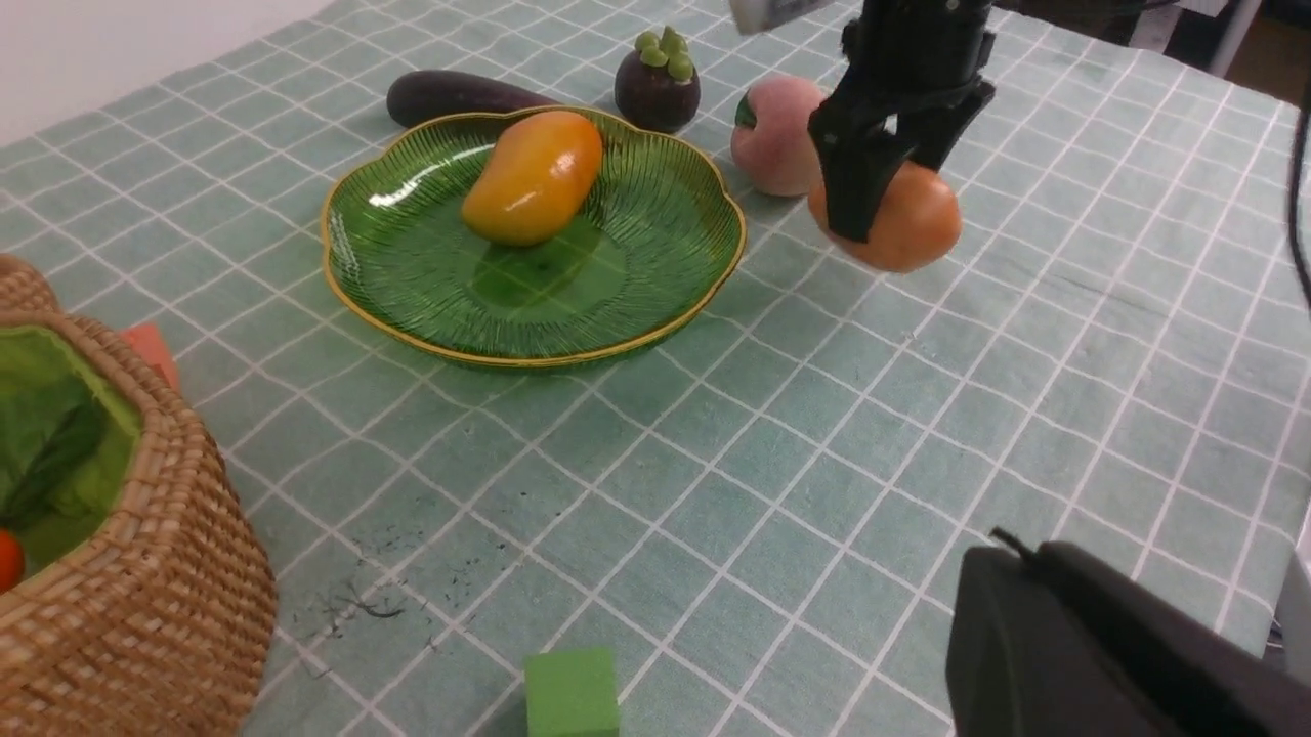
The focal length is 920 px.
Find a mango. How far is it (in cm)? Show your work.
Position in the image: (525, 198)
Edge pixels: (491, 153), (582, 204)
Apparent size = √((582 − 491)² + (204 − 153)²) = 104 px
True size ≈ 6.3 cm
Depth = focal length × true size ÷ apparent size = 920 × 6.3 ÷ 104 = 55.7 cm
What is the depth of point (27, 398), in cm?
35.6
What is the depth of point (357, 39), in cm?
73.5
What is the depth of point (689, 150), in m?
0.575
